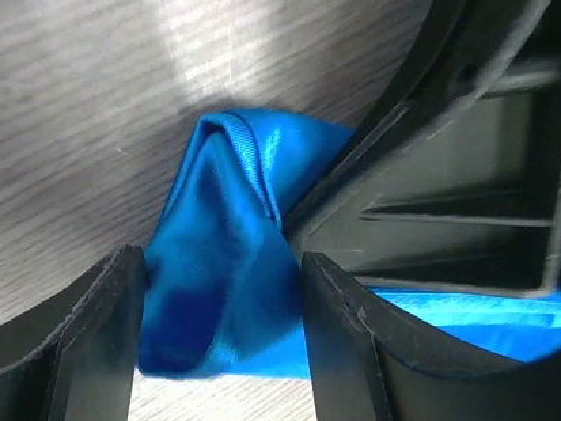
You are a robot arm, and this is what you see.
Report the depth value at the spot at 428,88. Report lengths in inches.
approx. 5.5 in
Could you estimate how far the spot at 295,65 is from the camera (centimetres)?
approx. 16.2 cm
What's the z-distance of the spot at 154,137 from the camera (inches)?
approx. 5.8 in
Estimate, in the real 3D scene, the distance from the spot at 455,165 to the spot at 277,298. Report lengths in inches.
approx. 2.3 in
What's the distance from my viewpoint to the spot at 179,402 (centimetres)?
approx. 18.7 cm
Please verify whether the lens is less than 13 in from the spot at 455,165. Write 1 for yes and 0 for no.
1
